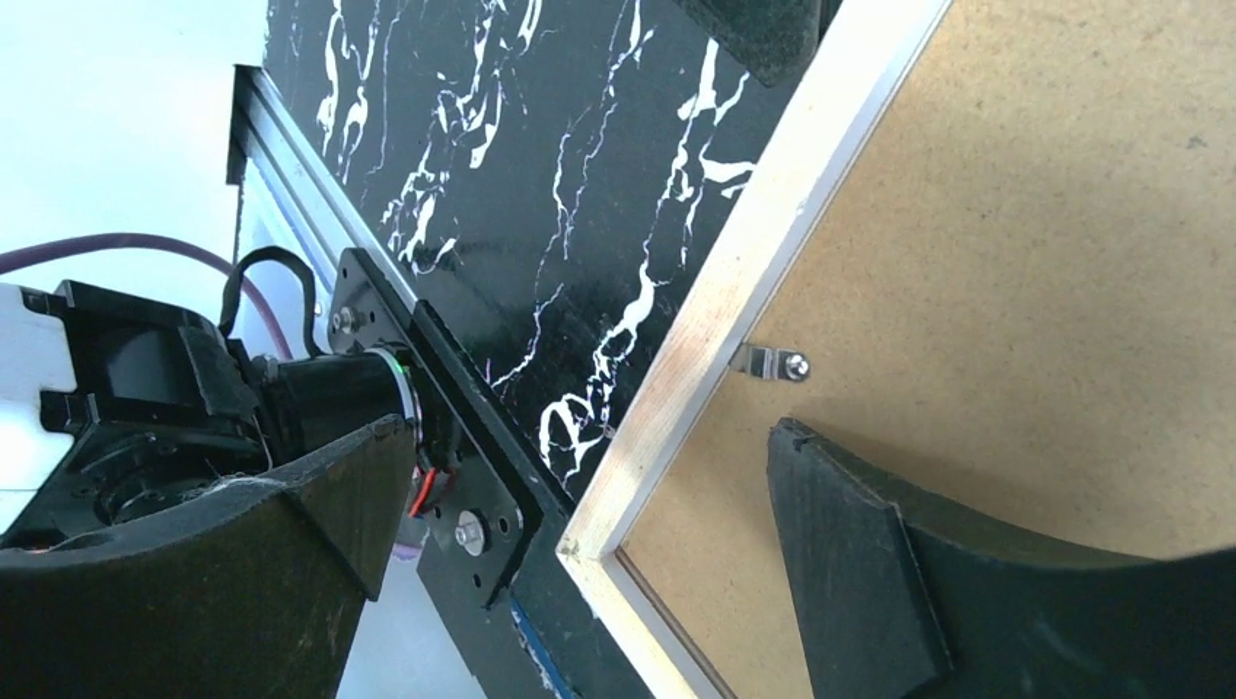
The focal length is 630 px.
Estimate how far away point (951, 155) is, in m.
0.12
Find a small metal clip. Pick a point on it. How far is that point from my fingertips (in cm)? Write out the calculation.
Where the fingertips would meet: pixel (585, 430), depth ≈ 14.9 cm
Small metal clip: pixel (770, 363), depth ≈ 15.3 cm
Ahead = object depth - fingertip depth = 15.3 - 14.9 = 0.4 cm
Right of the fingertips ≈ 4.4 cm
Down from the fingertips ≈ -1.6 cm
Distance = sqrt(ahead^2 + right^2 + down^2) = sqrt(0.4^2 + 4.4^2 + (-1.6)^2) = 4.7 cm
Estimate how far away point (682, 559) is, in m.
0.18
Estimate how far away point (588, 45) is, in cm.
20.1
